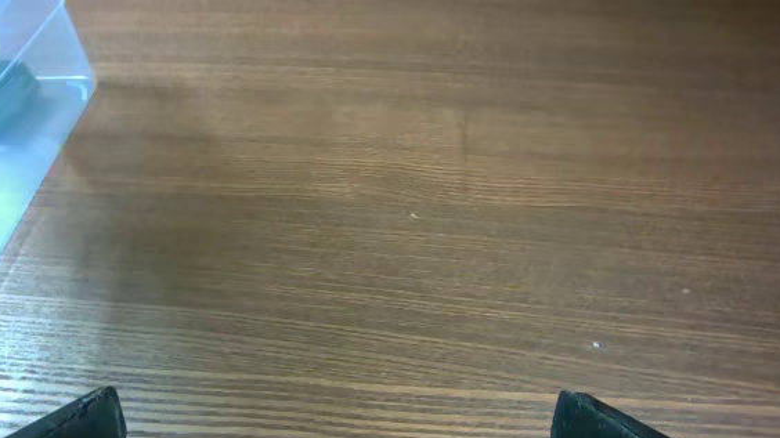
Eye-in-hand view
Homework: given the wrist camera view, must the robot's hand move up or down to point directly at the box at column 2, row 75? Up
what's the side-to-side gap from the fingers to the box 19.8 cm left
Along the approach vector, what's the offset from the TCP to the box? 19.6 cm
